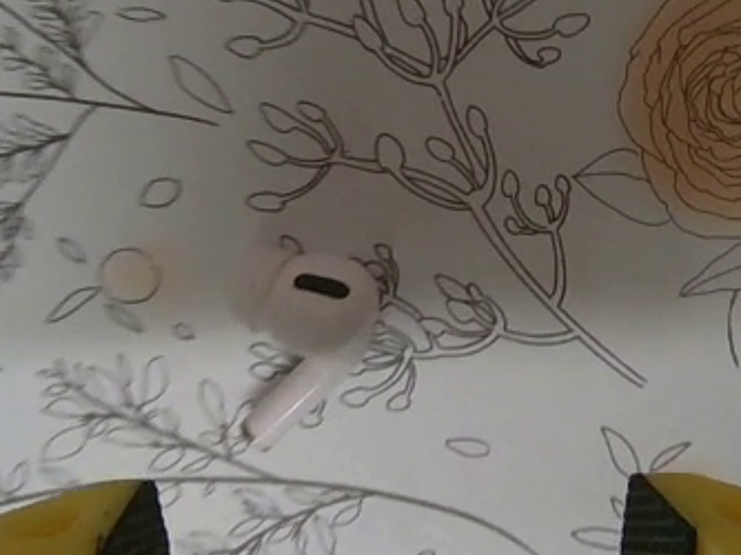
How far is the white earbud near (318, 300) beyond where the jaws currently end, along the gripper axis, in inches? 1.5 in
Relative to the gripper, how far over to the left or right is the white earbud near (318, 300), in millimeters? 11 mm left
